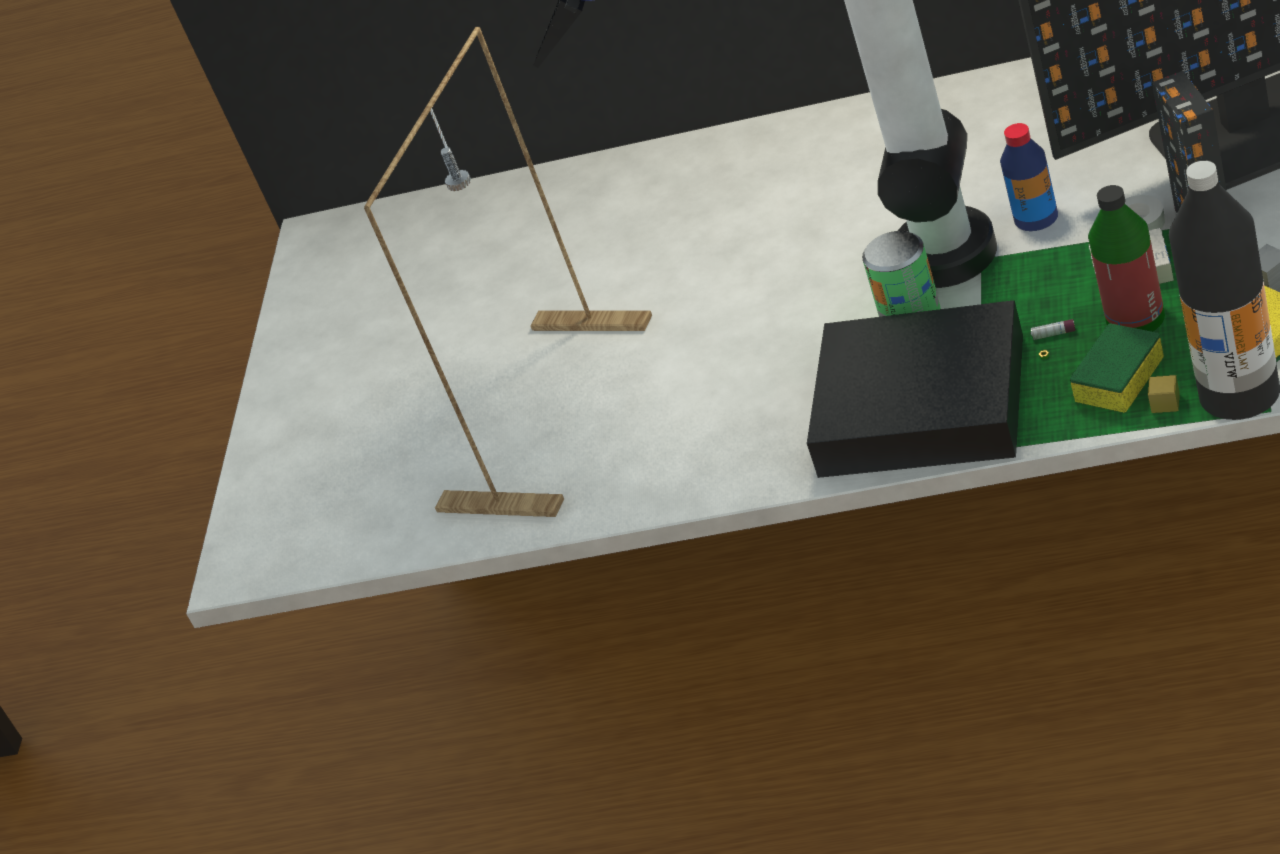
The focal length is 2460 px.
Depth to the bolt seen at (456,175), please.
I'd say 2.81m.
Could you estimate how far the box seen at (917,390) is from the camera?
Its depth is about 2.79m.
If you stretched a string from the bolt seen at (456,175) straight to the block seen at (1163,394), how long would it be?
~0.83m
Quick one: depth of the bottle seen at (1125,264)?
Depth: 2.76m.
